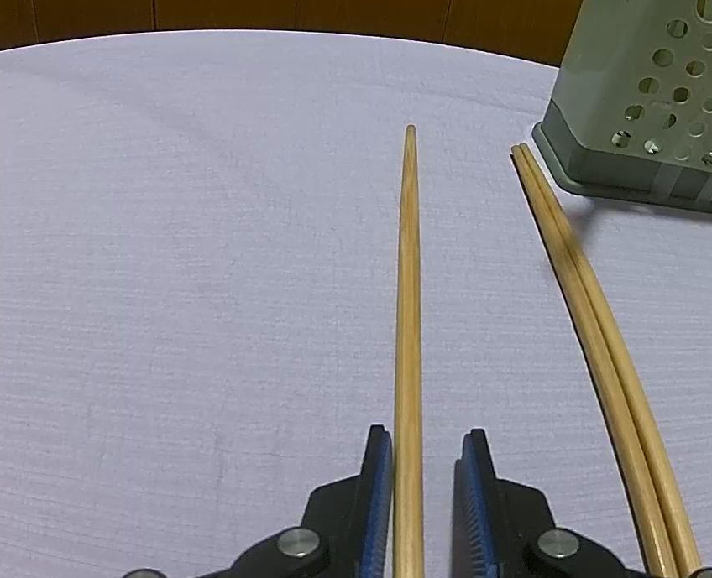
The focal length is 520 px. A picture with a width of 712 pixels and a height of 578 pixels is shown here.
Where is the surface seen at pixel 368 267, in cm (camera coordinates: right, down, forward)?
(0.4, -0.7, 17.6)

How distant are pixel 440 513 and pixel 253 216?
0.406 ft

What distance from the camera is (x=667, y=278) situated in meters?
0.187

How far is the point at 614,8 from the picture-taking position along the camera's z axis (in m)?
0.168

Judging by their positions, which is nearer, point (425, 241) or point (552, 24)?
point (425, 241)

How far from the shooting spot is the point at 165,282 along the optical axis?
0.166 meters

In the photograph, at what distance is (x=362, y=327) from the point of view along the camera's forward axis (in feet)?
0.520

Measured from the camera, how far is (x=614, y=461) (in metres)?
0.131

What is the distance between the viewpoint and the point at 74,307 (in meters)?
0.156

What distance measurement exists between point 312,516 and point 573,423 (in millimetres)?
90

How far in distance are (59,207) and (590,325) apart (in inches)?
8.30

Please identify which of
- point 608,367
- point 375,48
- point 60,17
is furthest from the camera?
point 60,17

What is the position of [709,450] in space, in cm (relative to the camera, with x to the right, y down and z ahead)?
(11.5, 5.2, 13.4)

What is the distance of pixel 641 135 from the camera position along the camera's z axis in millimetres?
198

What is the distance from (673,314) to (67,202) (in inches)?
9.84

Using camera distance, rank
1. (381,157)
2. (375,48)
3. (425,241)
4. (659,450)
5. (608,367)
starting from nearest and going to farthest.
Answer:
(659,450) < (608,367) < (425,241) < (381,157) < (375,48)

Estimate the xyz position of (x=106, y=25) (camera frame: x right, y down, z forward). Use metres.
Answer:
(-0.706, -0.721, 1.163)

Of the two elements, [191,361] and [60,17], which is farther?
[60,17]

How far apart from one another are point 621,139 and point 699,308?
8.2cm

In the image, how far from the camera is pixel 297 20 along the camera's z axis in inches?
47.72

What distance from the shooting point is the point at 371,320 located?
161 mm

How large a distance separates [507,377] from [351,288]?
0.058 m

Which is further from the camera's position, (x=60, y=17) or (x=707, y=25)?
(x=60, y=17)
